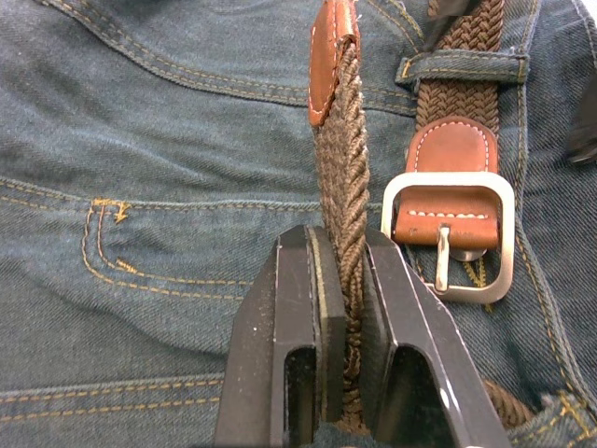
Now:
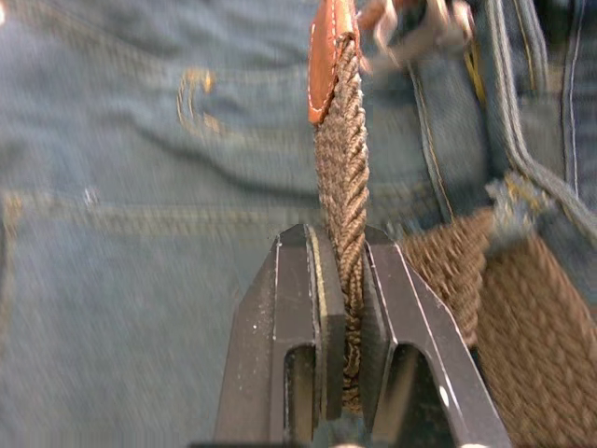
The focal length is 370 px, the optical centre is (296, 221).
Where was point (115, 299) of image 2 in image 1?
out of view
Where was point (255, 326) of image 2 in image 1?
on the gripper
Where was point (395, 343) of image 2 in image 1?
on the gripper
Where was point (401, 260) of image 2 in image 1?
on the gripper
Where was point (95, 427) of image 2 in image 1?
out of view
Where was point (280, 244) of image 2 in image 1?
on the gripper
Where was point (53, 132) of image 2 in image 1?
out of view
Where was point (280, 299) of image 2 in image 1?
on the gripper
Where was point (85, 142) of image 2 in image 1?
out of view
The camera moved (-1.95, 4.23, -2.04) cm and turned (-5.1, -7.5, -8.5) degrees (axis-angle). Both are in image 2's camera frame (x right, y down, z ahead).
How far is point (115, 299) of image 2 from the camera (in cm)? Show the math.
Same point in image 1: out of view, so can't triangulate
Estimated depth: about 17.7 cm
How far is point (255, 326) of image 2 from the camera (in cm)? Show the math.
Same point in image 1: it moves with the camera, so can't triangulate
Estimated depth: about 6.2 cm
